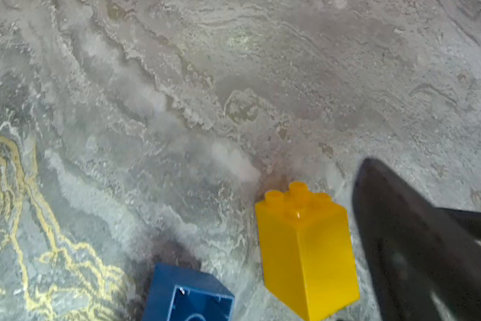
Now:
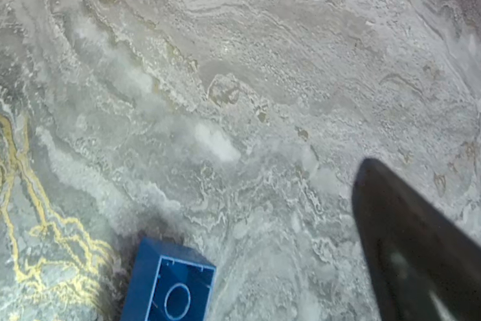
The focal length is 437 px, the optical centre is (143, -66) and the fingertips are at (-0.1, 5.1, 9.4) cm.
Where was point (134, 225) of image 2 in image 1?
[148, 250]
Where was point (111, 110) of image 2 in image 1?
[122, 130]
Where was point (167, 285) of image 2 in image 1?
[182, 316]
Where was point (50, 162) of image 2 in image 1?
[60, 186]
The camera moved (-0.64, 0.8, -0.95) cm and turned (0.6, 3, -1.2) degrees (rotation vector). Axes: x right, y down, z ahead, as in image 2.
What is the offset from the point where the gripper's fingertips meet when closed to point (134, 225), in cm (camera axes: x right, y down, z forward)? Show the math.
Same point in image 1: (148, 250)
Lens distortion: small
Without the rotation = (148, 250) rotated by (-0.6, -3, 1.2) degrees = (118, 257)
Disparity in y = 257 - 225 = 32 px
Pixels from centre = 257 - (-66) = 323 px
Depth = (focal length * move down - pixels from centre * move ahead) / disparity = (437 * 0.8 - 323 * (-0.95)) / 32 = (349.6 - (-306.85)) / 32 = 656.45 / 32 = 20.5 cm
Right of the camera: about -0.4 cm
Down from the camera: about 12.8 cm
Offset = (right, down, depth) - fingertips = (-0.4, 12.8, 20.5) - (-0.1, 5.1, 9.4) = (-0.3, 7.7, 11.1) cm
If I closed now, would that point be between the fingertips? no
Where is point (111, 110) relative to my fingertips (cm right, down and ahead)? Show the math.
Same point in image 1: (122, 130)
Lens distortion: small
Without the rotation = (122, 130) rotated by (-0.6, -3, 1.2) degrees = (95, 136)
Disparity in y = 136 - 110 = 26 px
Pixels from centre = 136 - (-66) = 202 px
Depth = (focal length * move down - pixels from centre * move ahead) / disparity = (437 * 0.8 - 202 * (-0.95)) / 26 = (349.6 - (-191.9)) / 26 = 541.5 / 26 = 20.8 cm
Right of the camera: about -1.5 cm
Down from the camera: about 7.8 cm
Offset = (right, down, depth) - fingertips = (-1.5, 7.8, 20.8) - (-0.1, 5.1, 9.4) = (-1.4, 2.7, 11.4) cm
If I closed now, would that point be between the fingertips? no
